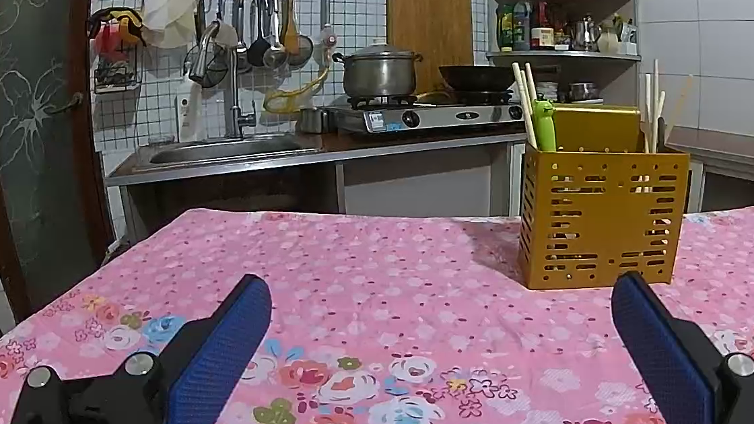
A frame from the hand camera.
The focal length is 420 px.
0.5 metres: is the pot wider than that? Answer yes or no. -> no
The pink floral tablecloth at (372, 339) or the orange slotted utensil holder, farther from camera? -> My answer is the orange slotted utensil holder.
